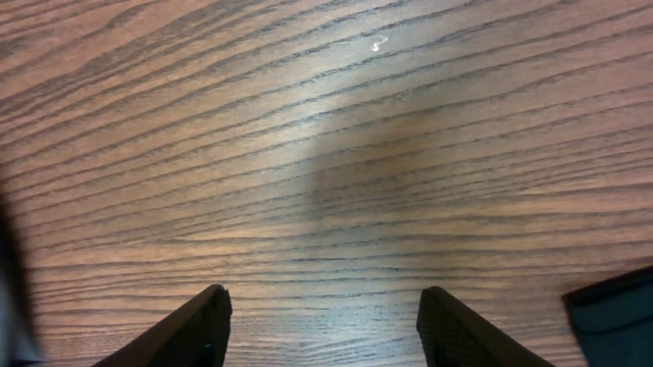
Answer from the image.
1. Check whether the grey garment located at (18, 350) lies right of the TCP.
No
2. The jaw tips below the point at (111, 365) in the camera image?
No
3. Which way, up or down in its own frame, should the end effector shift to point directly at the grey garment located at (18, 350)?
Down
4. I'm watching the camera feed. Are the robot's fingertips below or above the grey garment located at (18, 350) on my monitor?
Above
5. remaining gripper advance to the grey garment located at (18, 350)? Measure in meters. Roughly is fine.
0.08 m
